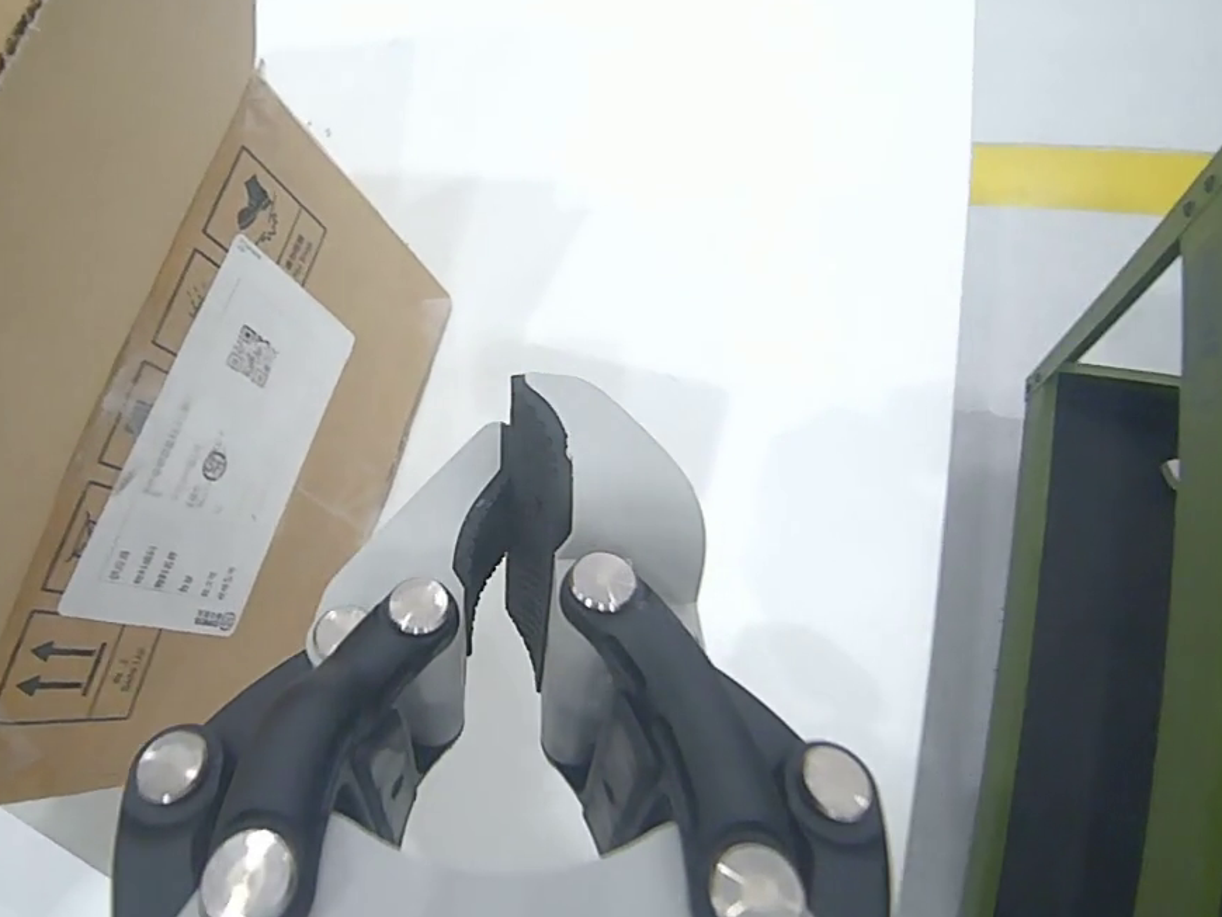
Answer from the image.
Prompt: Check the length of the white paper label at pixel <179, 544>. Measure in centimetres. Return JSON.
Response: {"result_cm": 12.4}

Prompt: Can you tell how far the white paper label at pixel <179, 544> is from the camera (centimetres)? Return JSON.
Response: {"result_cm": 21.8}

